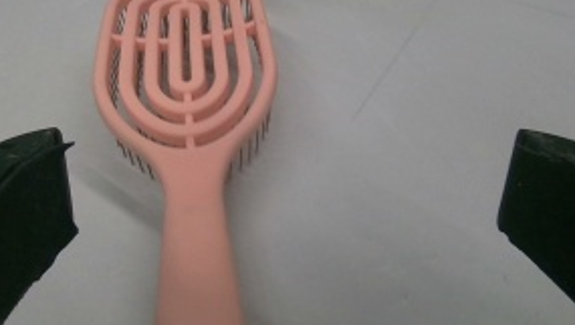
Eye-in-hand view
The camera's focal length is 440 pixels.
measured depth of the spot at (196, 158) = 15.2 cm
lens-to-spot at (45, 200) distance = 7.5 cm
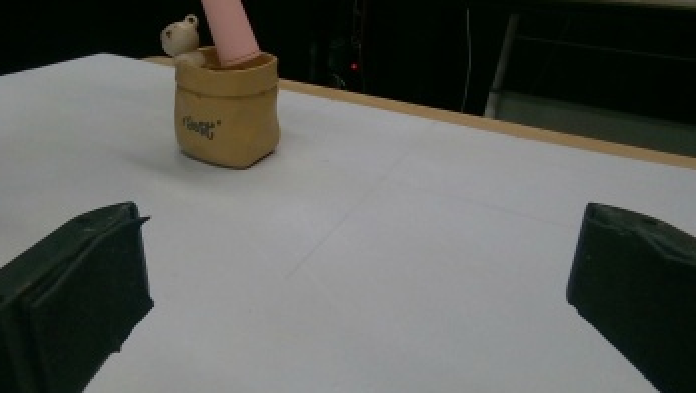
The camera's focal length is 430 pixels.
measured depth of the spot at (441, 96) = 177.3 cm
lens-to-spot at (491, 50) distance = 160.8 cm
